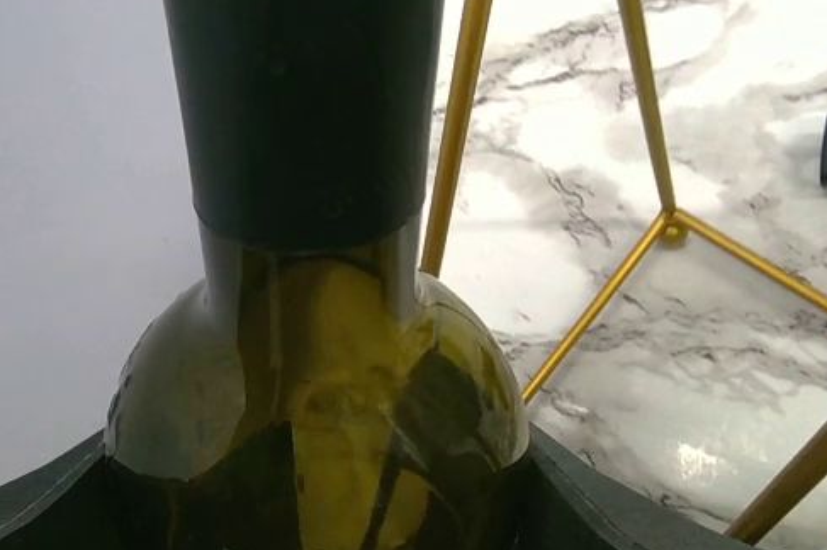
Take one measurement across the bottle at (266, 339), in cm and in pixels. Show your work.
True span ≈ 5.7 cm
Edge pixels: (141, 339), (491, 339)
Span in the image = 491 - 141 = 350 px
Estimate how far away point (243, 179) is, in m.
0.07
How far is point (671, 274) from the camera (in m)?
0.26
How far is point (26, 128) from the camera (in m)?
0.24
